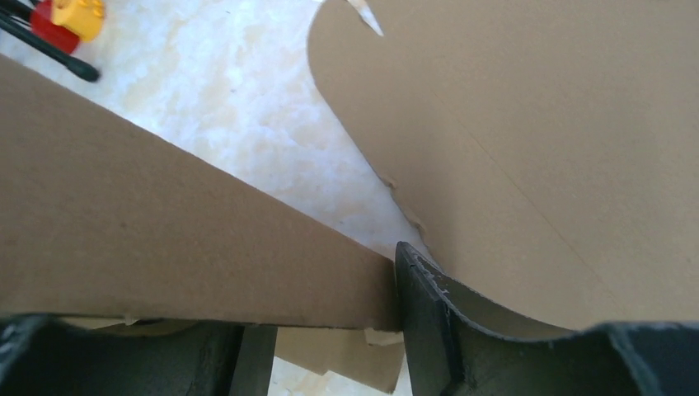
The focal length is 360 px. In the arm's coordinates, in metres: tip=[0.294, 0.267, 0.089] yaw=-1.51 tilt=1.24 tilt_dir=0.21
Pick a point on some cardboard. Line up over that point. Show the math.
Cardboard: pixel (515, 106)
Going straight down, the gripper lands at: (392, 272)
Gap right in the image: about 0.082 m
Gap up in the image: about 0.091 m
Image right, in the arm's axes = (cos(yaw), sin(yaw)) = (cos(-1.51), sin(-1.51)) = (0.061, -0.998)
Image up, in the arm's axes = (-sin(yaw), cos(yaw)) = (0.998, 0.061)
Move = gap right * image right + gap up * image up = 0.082 * (0.061, -0.998) + 0.091 * (0.998, 0.061) = (0.096, -0.076) m
New position = tip + move = (0.294, 0.267) + (0.096, -0.076) = (0.390, 0.191) m
Distance to move = sqrt(0.096^2 + (-0.076)^2) = 0.122 m
Lined up before the move (within 0.02 m)? 0.122 >= 0.02, so no
